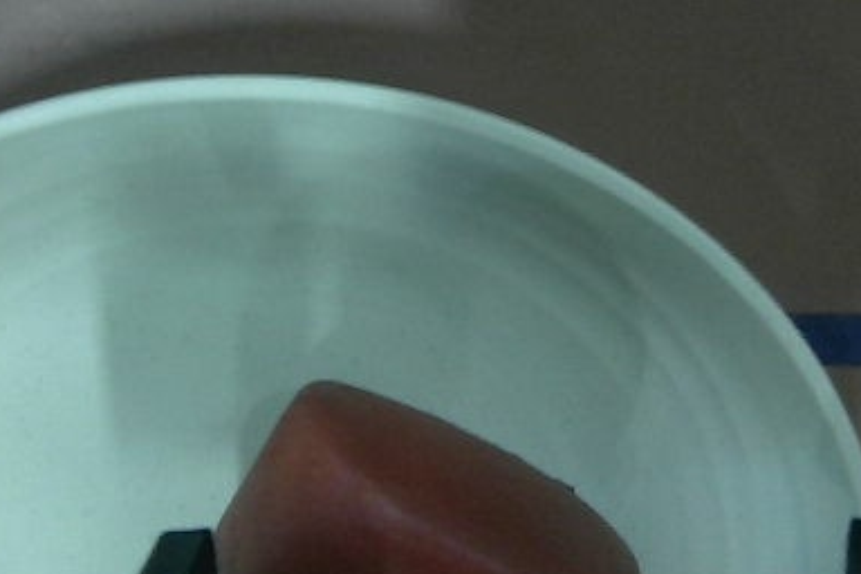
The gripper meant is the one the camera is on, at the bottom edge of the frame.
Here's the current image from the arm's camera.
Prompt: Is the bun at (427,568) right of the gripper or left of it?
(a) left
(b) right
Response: (a)

